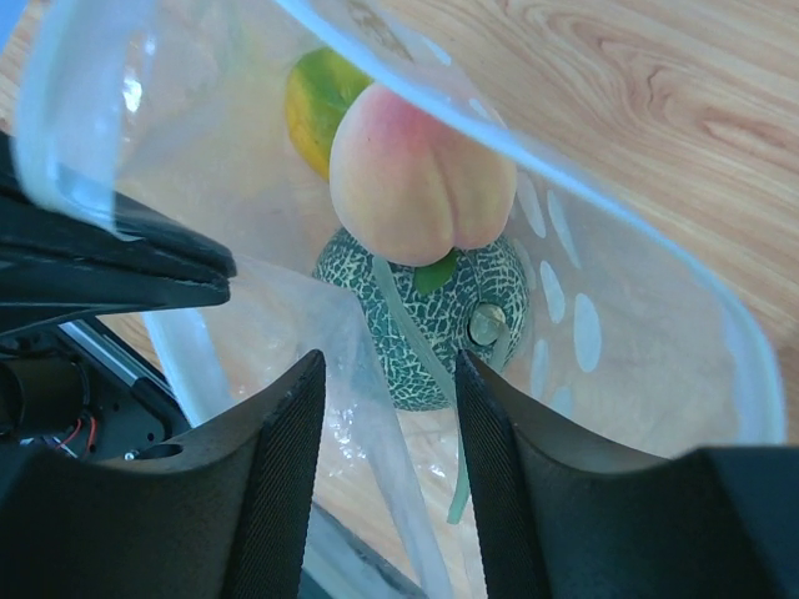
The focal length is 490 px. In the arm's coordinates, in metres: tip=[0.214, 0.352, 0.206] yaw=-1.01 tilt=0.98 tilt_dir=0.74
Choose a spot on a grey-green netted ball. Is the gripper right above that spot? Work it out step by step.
Grey-green netted ball: pixel (437, 312)
Going straight down, the gripper lands at: (431, 356)
Error right in the picture ≈ 0.004 m
Error up in the picture ≈ 0.019 m
Picture right, in the arm's axes = (cos(yaw), sin(yaw)) = (cos(-1.01), sin(-1.01)) = (0.532, -0.847)
Picture up, in the arm's axes = (-sin(yaw), cos(yaw)) = (0.847, 0.532)
Move = error right × picture right + error up × picture up = 0.004 × (0.532, -0.847) + 0.019 × (0.847, 0.532) = (0.018, 0.007) m
Goal = tip + move = (0.214, 0.352) + (0.018, 0.007) = (0.232, 0.359) m
Distance to move = √(0.018² + 0.007²) = 0.019 m
Lined up (within 0.02 m)? 0.019 < 0.02, so yes
